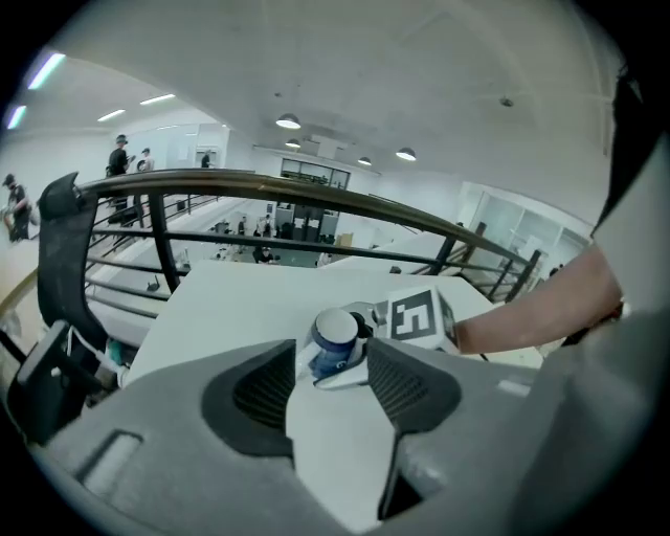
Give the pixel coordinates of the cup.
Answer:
[337, 336]

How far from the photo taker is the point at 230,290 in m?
0.345

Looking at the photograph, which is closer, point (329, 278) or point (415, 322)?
point (415, 322)

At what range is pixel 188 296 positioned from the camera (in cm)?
28.3

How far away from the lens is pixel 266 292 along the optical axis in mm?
376

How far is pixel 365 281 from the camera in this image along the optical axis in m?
0.554

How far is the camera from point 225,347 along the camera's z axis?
0.229 metres

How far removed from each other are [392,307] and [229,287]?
374 millimetres

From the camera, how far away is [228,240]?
1.772 feet

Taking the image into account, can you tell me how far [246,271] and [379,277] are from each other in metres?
0.466

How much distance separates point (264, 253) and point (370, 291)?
16.524ft

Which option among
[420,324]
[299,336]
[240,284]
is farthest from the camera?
[240,284]

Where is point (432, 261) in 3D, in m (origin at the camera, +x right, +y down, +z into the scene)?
(0.605, -0.029, 0.890)

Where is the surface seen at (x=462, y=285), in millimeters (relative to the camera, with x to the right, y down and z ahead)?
(734, 113, 767)

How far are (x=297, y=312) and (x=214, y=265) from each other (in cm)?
29.5

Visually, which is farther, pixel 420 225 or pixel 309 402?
pixel 420 225

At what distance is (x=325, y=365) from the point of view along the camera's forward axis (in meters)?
0.176

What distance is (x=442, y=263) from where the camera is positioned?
894 mm
